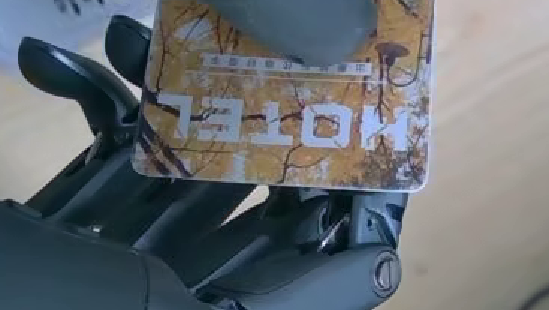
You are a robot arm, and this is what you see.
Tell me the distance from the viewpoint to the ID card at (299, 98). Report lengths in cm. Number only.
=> 12.2
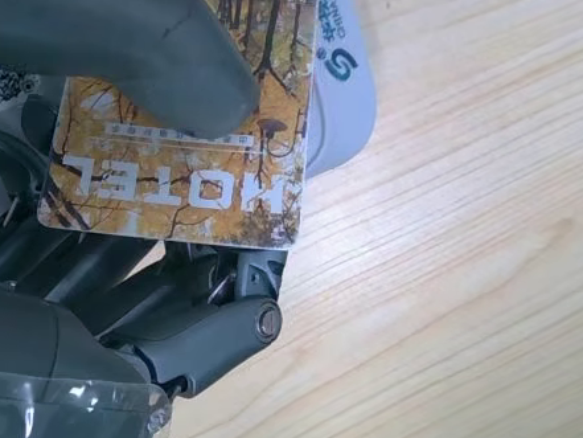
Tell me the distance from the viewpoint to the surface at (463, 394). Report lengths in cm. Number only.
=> 26.4
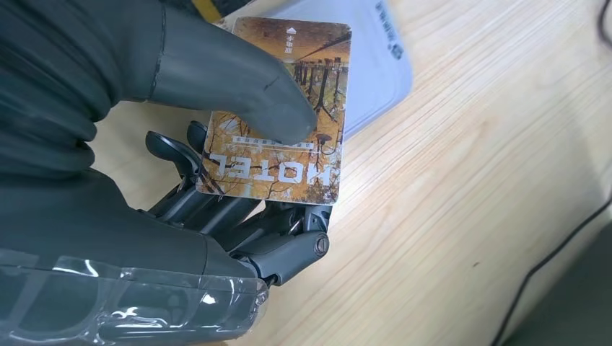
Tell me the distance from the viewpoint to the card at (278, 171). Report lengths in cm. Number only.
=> 12.2
